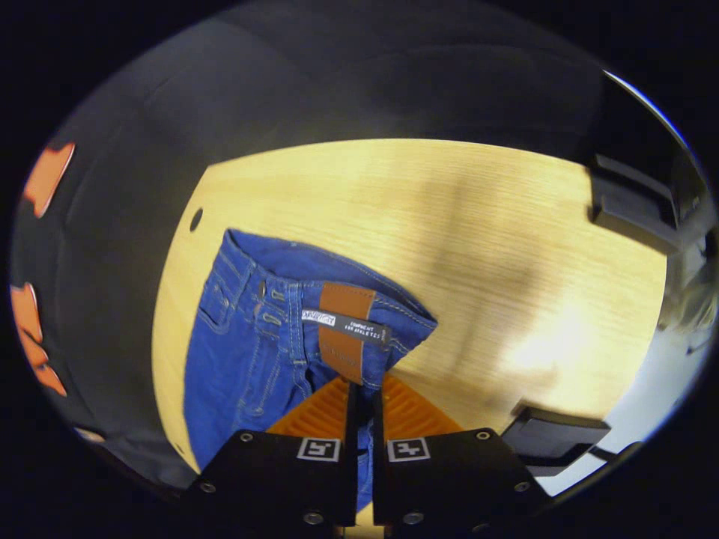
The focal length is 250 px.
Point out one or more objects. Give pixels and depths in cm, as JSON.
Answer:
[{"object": "tabletop", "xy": [480, 248], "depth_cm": 13.3}, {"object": "waist", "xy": [300, 299], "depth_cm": 15.1}]

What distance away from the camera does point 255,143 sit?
48.9 centimetres

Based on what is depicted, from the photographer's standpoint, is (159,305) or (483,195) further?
(159,305)

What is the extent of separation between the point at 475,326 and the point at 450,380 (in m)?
0.039

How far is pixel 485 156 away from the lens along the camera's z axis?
0.143 metres

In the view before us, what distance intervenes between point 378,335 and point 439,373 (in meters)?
0.051

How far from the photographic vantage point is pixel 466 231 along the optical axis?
0.140 meters

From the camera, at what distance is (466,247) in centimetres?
13.7

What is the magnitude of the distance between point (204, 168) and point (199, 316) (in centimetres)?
44.9

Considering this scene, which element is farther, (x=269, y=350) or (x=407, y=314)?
(x=269, y=350)

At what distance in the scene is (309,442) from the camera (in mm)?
61

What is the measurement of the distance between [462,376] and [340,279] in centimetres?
11.0

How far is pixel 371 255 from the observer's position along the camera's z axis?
169 millimetres

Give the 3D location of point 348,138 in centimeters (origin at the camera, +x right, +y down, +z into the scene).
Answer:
(-3.2, -43.3, 59.6)

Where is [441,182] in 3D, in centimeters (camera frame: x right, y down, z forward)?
(6.0, -7.3, 15.7)

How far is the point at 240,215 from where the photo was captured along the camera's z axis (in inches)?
11.16

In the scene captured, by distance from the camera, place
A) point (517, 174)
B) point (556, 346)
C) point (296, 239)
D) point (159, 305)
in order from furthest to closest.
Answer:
point (159, 305)
point (296, 239)
point (517, 174)
point (556, 346)

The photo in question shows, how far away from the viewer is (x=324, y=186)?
21.4 cm
